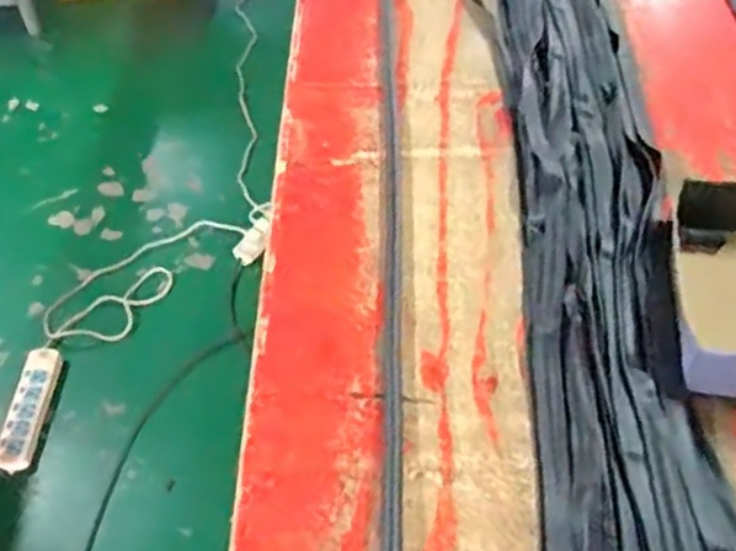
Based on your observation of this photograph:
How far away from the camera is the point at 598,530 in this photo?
68.9 centimetres

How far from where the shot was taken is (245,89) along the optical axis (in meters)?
2.344

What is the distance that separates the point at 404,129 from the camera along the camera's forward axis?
1089 mm

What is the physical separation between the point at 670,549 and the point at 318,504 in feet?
1.045

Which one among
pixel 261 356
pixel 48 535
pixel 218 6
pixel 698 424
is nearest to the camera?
pixel 698 424

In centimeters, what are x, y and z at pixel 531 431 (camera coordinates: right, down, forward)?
(16.3, 15.7, 77.9)

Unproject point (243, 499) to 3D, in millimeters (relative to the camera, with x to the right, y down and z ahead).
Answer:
(-124, 222, 748)

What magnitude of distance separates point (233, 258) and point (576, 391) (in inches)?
49.02

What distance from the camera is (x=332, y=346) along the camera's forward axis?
86.0cm

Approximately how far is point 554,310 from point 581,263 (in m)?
0.065

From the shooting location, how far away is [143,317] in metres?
1.772

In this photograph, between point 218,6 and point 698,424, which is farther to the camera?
point 218,6

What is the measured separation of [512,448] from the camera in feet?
2.529

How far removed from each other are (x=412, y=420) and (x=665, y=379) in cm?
25.5

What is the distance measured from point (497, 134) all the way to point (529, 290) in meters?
0.277

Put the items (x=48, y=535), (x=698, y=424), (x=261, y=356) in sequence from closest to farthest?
(x=698, y=424) < (x=261, y=356) < (x=48, y=535)

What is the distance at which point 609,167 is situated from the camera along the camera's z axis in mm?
974

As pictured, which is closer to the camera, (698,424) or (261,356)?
(698,424)

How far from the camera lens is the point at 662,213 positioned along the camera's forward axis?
936mm

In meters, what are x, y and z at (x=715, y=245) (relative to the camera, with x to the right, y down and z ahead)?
(0.409, -0.035, 0.928)

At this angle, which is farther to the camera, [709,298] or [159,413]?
[159,413]

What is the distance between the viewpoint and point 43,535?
1.471 meters

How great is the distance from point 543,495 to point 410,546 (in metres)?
0.135
